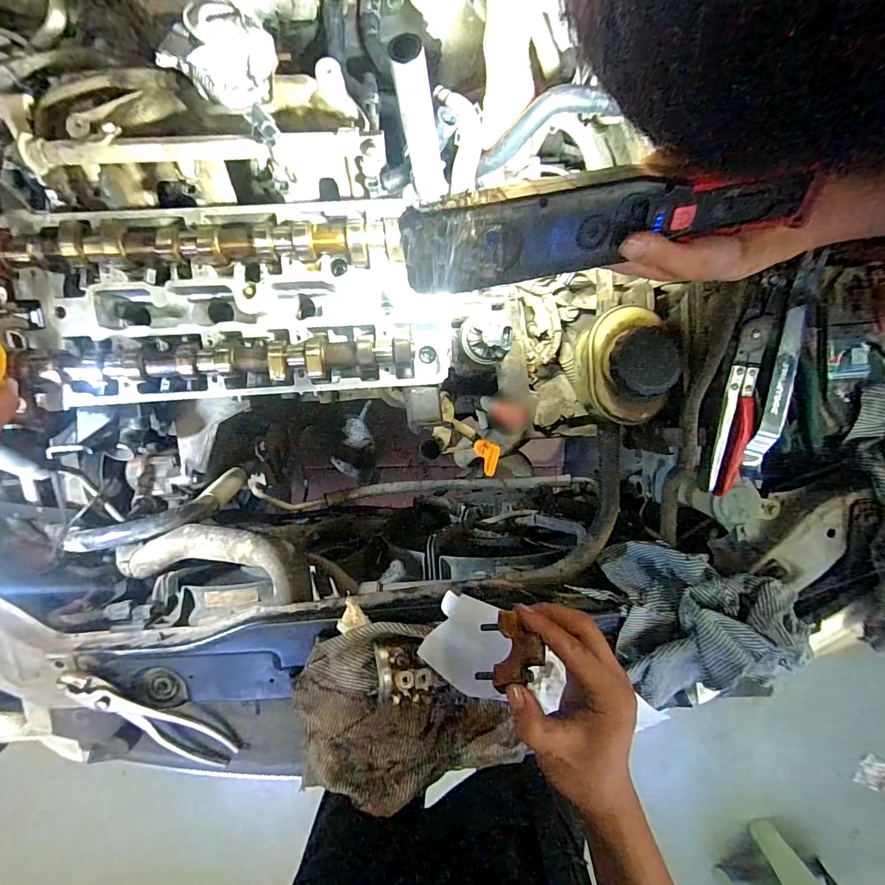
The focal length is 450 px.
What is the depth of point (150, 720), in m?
0.483
